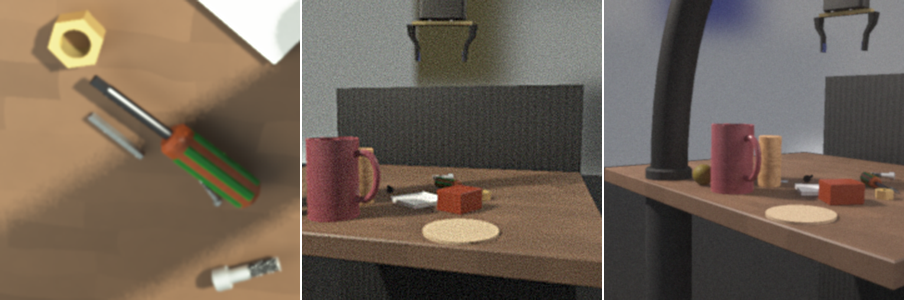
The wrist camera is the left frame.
Depth estimate for the surface at (224, 57), please. Give it in centimetres. A rough figure will do. -> Approximately 35cm
What distance separates the nut at (67, 49) from the camera? Give it in centimetres. A rough figure will do. -> Approximately 35cm
Looking at this photo, is the surface at (22, 263) farther from the camera than the surface at (176, 60)? (Y/N) -> Y
How much distance separates the camera from the screwdriver at (192, 152)? Give it in centimetres. A rough figure will do. -> Approximately 36cm
